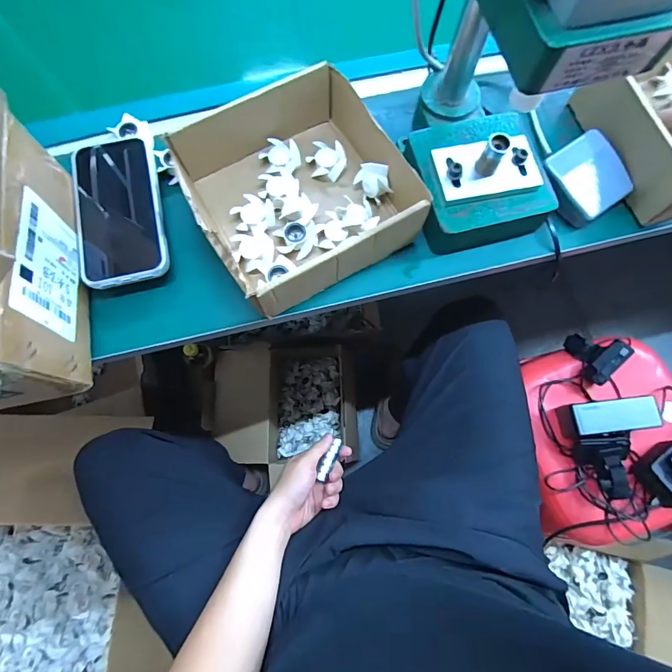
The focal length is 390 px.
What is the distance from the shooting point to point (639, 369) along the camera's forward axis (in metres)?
0.67

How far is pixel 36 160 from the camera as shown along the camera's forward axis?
362 mm

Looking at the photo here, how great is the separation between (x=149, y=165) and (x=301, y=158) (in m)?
0.16

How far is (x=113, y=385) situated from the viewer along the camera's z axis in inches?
43.65

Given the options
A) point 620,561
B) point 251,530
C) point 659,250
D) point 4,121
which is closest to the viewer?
point 4,121

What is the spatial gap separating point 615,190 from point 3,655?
1177mm

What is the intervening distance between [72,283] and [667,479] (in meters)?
0.80

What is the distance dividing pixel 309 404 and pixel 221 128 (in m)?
0.71

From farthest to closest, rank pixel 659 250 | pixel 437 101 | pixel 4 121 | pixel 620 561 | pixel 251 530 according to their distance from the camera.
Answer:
pixel 659 250, pixel 620 561, pixel 251 530, pixel 437 101, pixel 4 121

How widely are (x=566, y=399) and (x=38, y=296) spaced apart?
732 mm

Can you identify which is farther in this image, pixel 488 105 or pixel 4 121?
pixel 488 105

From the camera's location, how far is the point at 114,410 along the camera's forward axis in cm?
89.2

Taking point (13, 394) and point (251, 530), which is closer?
point (13, 394)

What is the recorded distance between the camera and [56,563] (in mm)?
718

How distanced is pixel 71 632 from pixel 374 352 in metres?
0.84

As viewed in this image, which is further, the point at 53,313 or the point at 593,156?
the point at 593,156

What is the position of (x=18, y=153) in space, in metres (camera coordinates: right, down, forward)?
(-0.272, -0.157, 0.337)

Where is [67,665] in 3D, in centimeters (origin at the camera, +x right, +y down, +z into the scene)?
(-47.2, 57.9, 69.2)

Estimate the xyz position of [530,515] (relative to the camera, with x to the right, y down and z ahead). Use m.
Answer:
(0.246, 0.226, 0.497)

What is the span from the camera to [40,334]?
0.32m

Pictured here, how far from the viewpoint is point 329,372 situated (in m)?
1.03

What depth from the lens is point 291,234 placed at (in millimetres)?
419

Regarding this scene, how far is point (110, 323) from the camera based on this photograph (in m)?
0.41
